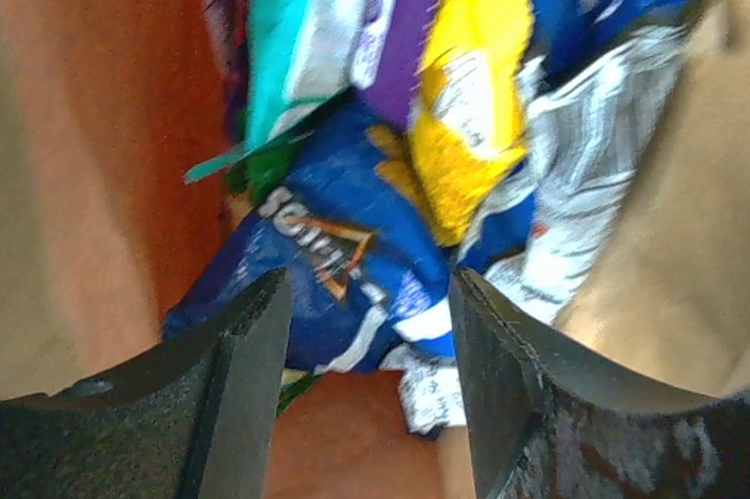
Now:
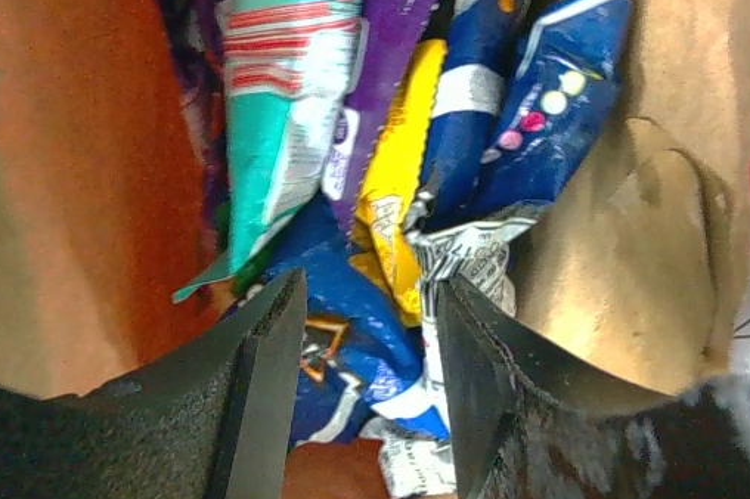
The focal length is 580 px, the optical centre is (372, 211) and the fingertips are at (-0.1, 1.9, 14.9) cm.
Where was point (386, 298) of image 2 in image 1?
[414, 210]
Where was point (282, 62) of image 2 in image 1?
out of view
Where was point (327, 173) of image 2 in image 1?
[355, 60]
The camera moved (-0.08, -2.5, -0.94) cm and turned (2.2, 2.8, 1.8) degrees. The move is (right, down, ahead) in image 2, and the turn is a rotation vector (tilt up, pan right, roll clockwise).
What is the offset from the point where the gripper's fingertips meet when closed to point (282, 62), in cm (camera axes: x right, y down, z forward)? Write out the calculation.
Same point in image 1: out of view, so can't triangulate
Estimated depth: about 14.3 cm
Right of the camera = (x - centre x) * depth / focal length = (282 - 372) * 14.3 / 580 = -2.2 cm
Down from the camera = (y - centre y) * depth / focal length = (62 - 211) * 14.3 / 580 = -3.7 cm
From the fingertips = (right, down, depth) - fingertips = (-2.2, -3.7, 14.3) - (-0.1, 1.9, 14.9) = (-2.1, -5.6, -0.6) cm
Would closing now pinch that exact spot? no
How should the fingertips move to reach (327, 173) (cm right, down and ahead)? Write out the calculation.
Same point in image 1: (355, 60)
Lens distortion: small
Corrected for the turn = (355, 60) rotated by (-2.2, -2.8, -1.8) degrees = (322, 84)
Disparity in y = 84 - 173 = -89 px
Pixels from centre = 84 - 211 = -127 px
Depth = (focal length * move down - pixels from centre * move ahead) / disparity = (580 * (-2.5) - (-127) * (-0.94)) / (-89) = (-1450 - 119.38) / (-89) = -1569.38 / (-89) = 17.6 cm
Right of the camera = (x - centre x) * depth / focal length = (327 - 372) * 17.6 / 580 = -1.4 cm
Down from the camera = (y - centre y) * depth / focal length = (173 - 211) * 17.6 / 580 = -1.2 cm
From the fingertips = (right, down, depth) - fingertips = (-1.4, -1.2, 17.6) - (-0.1, 1.9, 14.9) = (-1.3, -3.1, 2.7) cm
Would closing now pinch that exact spot? no
